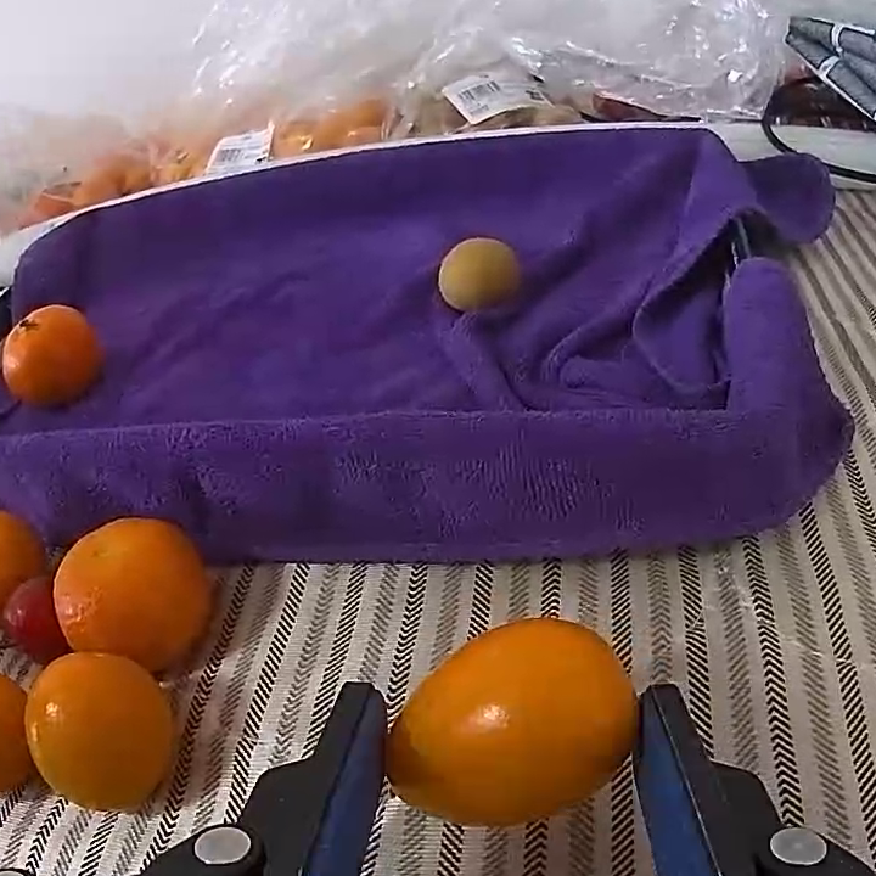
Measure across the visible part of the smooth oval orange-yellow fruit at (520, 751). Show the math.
Actual span ≈ 2.9 cm
Opposite edges: (466, 643), (551, 814)
Span in the image = √((551 − 466)² + (814 − 643)²) = 191 px
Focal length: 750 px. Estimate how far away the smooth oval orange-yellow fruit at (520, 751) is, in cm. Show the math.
Distance from the camera = focal length × actual span / span in the image = 750 × 2.9 / 191 = 11.4 cm
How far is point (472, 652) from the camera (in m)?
0.115
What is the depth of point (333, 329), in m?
0.258
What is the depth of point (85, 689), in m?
0.133
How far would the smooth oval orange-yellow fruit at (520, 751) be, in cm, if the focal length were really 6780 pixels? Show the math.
Distance from the camera = focal length × actual span / span in the image = 6780 × 2.9 / 191 = 102.9 cm
